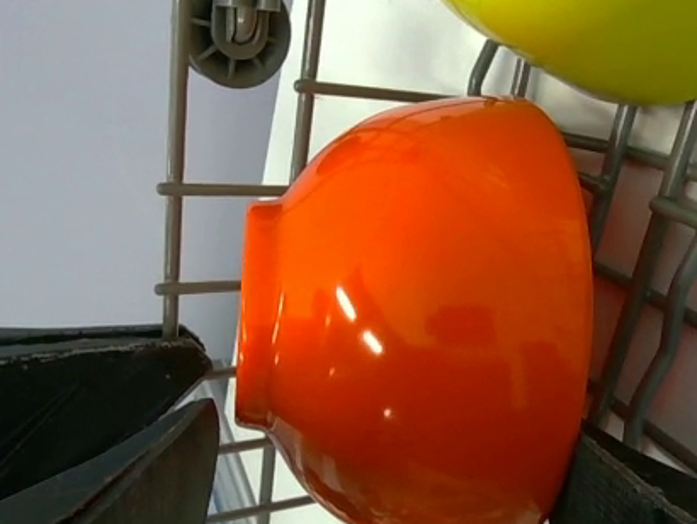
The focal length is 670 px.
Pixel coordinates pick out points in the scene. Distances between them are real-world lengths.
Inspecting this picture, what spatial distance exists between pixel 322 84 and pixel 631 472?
0.409 feet

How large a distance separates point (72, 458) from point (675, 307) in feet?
0.496

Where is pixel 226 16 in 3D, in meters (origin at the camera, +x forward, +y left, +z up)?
(0.170, 0.030, 0.060)

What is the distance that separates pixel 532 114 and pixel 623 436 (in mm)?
75

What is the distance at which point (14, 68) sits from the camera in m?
0.350

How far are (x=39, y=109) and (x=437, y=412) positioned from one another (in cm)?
33.2

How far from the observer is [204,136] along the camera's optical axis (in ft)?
1.342

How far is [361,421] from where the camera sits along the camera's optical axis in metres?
0.108

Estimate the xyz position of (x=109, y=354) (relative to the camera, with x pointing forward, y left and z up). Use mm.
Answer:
(174, 62, -24)

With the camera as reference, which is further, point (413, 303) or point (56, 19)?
point (56, 19)

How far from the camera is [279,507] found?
0.231 m

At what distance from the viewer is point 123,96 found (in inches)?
14.87

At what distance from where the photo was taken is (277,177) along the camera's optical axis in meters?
0.371

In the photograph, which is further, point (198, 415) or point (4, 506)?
point (198, 415)

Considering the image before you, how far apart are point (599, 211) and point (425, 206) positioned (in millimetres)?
64

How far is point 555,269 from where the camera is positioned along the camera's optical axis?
107 mm

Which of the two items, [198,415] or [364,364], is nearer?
[364,364]

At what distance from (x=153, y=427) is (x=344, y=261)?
2.02 inches

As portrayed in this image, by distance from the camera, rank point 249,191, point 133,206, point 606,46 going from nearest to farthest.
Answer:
point 606,46 → point 249,191 → point 133,206

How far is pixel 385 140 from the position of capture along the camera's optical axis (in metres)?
0.121

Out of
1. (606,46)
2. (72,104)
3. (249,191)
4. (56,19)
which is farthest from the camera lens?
(72,104)

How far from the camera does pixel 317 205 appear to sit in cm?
12.1

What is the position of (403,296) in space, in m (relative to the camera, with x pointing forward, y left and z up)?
(0.106, -0.009, -0.006)
